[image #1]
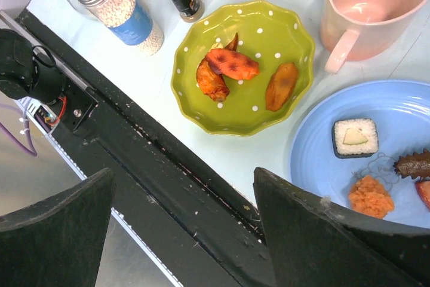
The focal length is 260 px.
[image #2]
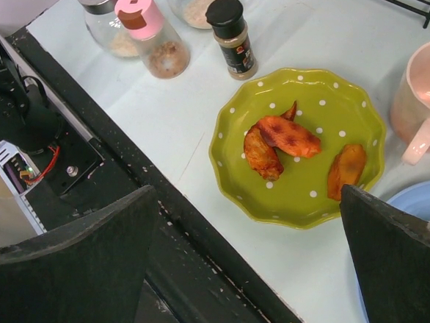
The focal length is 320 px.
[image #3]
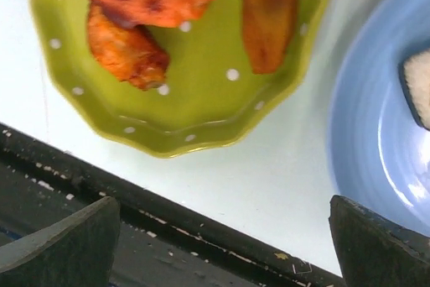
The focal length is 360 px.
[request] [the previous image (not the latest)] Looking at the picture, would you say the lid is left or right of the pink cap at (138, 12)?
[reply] right
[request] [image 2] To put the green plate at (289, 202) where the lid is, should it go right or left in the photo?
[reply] left
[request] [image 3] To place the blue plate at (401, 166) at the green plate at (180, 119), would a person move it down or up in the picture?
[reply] up
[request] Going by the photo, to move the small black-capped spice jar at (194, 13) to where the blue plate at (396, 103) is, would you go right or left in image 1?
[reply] right
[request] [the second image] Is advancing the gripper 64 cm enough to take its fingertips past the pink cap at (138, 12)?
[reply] Yep
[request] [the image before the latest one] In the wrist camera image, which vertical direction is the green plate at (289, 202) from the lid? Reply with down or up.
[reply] down
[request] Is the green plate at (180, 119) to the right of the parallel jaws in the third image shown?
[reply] Nope
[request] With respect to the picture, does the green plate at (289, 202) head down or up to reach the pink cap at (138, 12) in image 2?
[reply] up
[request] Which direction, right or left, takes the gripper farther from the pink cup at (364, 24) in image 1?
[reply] left
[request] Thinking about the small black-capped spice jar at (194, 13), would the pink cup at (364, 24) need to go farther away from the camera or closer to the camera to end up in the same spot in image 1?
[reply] farther
